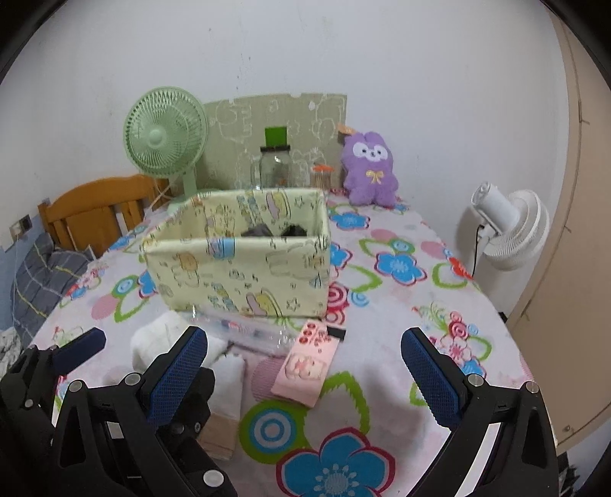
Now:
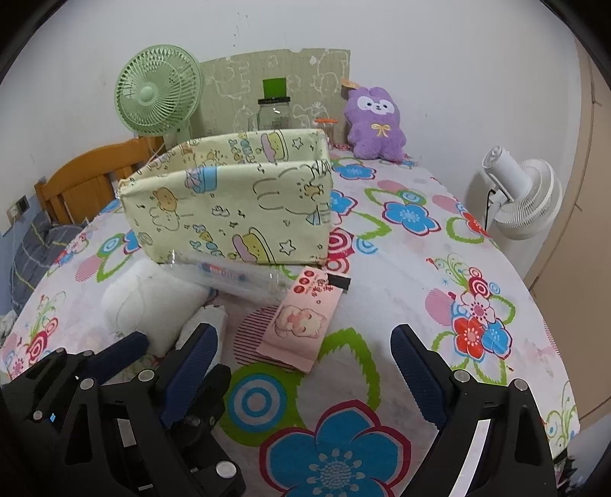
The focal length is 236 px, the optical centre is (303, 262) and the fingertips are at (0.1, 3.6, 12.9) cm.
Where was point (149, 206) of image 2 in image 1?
[171, 264]
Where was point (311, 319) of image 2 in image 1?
[314, 365]
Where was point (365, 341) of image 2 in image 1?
[357, 381]
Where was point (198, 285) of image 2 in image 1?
[219, 338]
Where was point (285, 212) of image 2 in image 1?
[292, 277]
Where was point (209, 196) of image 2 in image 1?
[227, 262]
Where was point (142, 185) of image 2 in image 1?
[166, 246]
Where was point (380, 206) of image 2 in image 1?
[373, 257]
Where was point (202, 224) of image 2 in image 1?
[219, 283]
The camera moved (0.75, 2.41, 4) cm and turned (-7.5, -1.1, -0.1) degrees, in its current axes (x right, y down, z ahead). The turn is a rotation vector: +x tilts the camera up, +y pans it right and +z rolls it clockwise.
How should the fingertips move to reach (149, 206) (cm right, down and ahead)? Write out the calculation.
Match in image 1: (171, 264)
Lens distortion: too large to triangulate
Depth by eye ≈ 17.2 cm
Right of the camera ≈ -13.7 cm
Down from the camera ≈ -4.9 cm
From the fingertips = (right, down, depth) − fingertips = (-13.7, -4.9, 17.2) − (0.1, 3.6, 12.9) = (-13.8, -8.5, 4.3) cm
If I closed now, would that point be between the fingertips? no
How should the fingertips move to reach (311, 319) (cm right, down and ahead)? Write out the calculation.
Match in image 1: (314, 365)
Lens distortion: too large to triangulate
Depth by eye ≈ 16.2 cm
Right of the camera = (x − centre x) × depth / focal length = (311 − 303) × 16.2 / 236 = 0.5 cm
Down from the camera = (y − centre y) × depth / focal length = (319 − 262) × 16.2 / 236 = 3.9 cm
From the fingertips = (right, down, depth) − fingertips = (0.5, 3.9, 16.2) − (0.1, 3.6, 12.9) = (0.4, 0.3, 3.3) cm
If I closed now, would that point be between the fingertips? no
